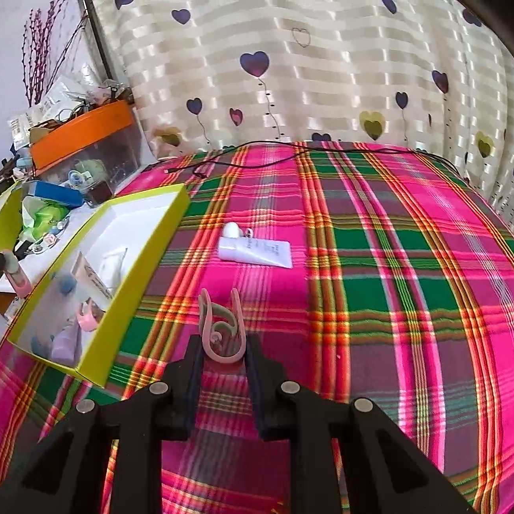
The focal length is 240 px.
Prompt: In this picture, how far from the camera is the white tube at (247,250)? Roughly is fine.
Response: Depth: 22 centimetres.

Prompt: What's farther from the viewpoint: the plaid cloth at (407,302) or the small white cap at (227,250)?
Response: Probably the small white cap.

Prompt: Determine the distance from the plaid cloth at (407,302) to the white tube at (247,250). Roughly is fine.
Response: roughly 15 centimetres

